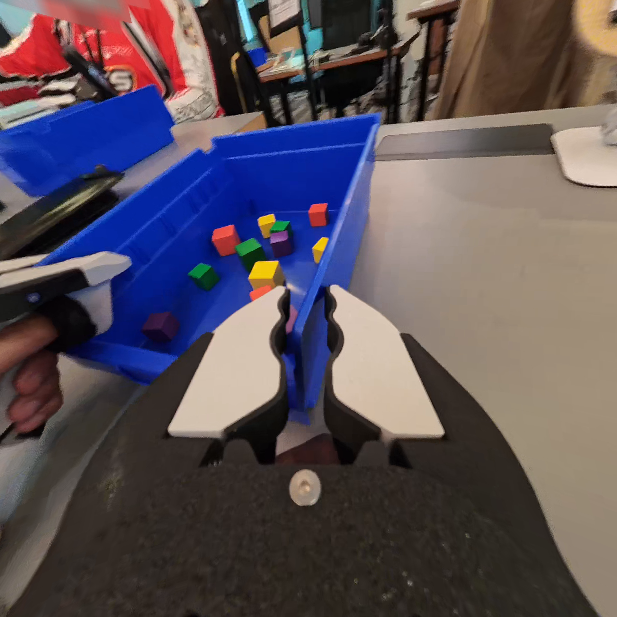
**Question:** I'd like the distance from the camera to pixel (237,456). [centimetres]
**Answer:** About 5.7 centimetres from the camera.

**Question:** I'd like the distance from the camera to pixel (598,449). [centimetres]
**Answer:** About 14.0 centimetres from the camera.

**Question:** I'd like the distance from the camera to pixel (586,328). [centimetres]
**Answer:** About 18.4 centimetres from the camera.

**Question:** I'd like the distance from the camera to pixel (180,274). [centimetres]
**Answer:** About 29.2 centimetres from the camera.

